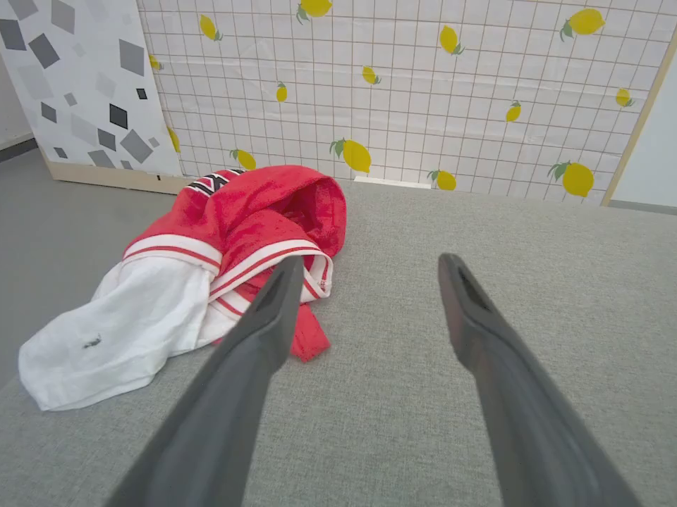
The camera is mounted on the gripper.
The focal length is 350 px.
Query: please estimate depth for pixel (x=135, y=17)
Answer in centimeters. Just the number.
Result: 81.4
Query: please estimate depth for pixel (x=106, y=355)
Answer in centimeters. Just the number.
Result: 21.2
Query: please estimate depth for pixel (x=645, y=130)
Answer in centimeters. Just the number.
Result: 83.8
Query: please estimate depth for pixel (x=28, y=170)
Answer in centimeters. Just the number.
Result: 129.9
